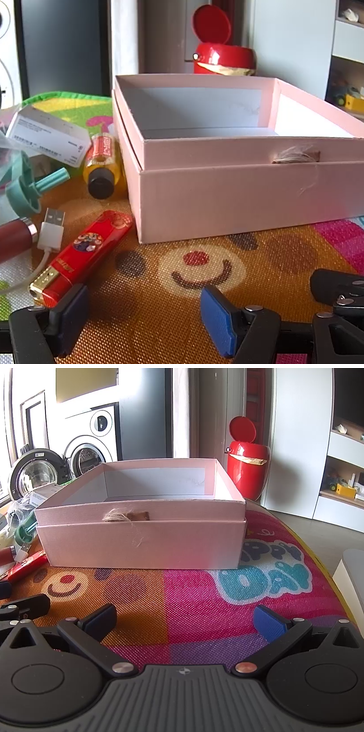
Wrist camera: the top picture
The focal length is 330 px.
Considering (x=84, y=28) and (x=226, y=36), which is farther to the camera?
(x=226, y=36)

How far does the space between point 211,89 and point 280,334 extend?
32.4cm

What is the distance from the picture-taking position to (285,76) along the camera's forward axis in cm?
161.8

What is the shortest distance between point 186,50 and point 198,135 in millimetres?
1150

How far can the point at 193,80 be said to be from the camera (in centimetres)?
36.5

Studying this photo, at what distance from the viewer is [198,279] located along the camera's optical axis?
0.594 feet

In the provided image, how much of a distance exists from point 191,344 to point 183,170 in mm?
95

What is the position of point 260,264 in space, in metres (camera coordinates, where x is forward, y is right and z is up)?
(0.195, 0.049, -0.050)

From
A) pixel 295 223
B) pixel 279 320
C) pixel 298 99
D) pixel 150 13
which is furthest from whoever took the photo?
pixel 150 13

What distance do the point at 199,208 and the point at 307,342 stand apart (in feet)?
0.41

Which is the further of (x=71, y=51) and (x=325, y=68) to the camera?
(x=325, y=68)

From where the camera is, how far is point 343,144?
21.0 centimetres

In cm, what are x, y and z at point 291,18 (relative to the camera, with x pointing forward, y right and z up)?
(146.0, 57.3, 83.8)

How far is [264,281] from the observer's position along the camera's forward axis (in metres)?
0.18

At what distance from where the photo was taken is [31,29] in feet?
3.58

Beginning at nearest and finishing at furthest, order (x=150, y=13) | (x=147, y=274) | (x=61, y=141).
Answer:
(x=147, y=274)
(x=61, y=141)
(x=150, y=13)

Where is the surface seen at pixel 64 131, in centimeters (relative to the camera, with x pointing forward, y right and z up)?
(26.7, -9.9, 4.5)

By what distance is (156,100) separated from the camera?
1.193ft

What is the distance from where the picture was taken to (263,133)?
392 millimetres

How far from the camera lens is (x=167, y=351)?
13.8 cm

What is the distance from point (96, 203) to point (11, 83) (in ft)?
3.99

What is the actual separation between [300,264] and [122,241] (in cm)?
11.7

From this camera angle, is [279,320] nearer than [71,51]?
Yes
